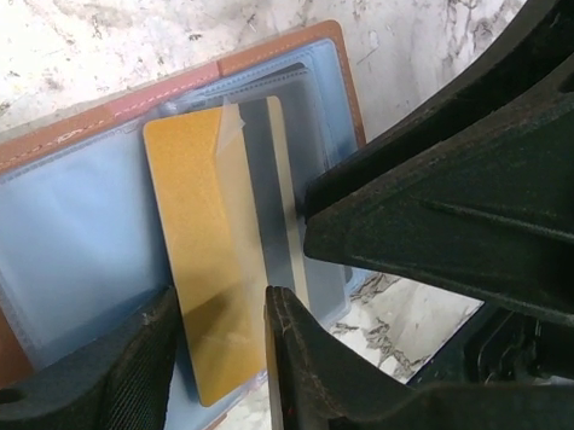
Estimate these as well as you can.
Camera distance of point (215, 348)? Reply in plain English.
About 15.4 cm.
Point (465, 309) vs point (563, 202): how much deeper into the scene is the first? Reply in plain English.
Point (465, 309) is 16.7 cm farther back.
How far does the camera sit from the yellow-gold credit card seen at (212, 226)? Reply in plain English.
Somewhere near 15.1 cm.
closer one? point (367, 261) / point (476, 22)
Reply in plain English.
Going with point (367, 261).
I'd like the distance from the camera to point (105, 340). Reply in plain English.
I'd estimate 9.8 cm.
